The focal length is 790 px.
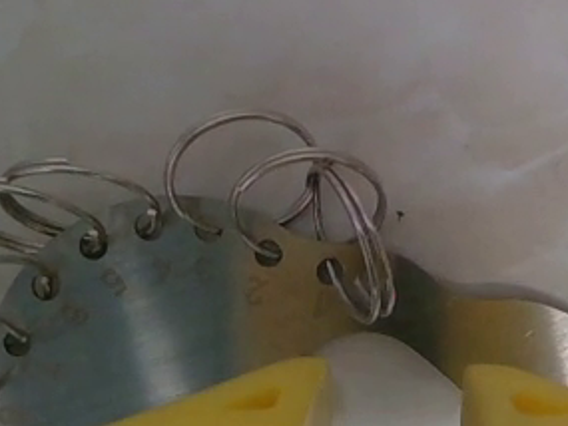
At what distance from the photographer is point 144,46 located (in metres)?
0.125

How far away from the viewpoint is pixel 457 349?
12.1 centimetres

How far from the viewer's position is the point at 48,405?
0.131m

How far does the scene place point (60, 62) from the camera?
12.8 cm

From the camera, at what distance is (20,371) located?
0.431 ft

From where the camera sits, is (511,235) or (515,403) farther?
(511,235)

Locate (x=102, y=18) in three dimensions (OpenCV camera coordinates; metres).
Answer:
(-0.028, -0.031, 0.126)

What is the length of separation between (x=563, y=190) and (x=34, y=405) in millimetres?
88

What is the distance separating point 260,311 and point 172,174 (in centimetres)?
2.5

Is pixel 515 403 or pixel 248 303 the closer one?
pixel 515 403

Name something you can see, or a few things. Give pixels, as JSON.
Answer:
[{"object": "curved silvery band", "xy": [146, 315]}]

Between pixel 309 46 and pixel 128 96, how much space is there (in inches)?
1.17

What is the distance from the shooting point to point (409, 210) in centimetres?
12.1

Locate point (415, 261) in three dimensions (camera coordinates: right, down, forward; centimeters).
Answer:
(2.0, 0.7, 12.2)

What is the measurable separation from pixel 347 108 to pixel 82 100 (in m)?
0.042

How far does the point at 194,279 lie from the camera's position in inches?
4.93

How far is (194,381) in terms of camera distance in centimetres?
12.8
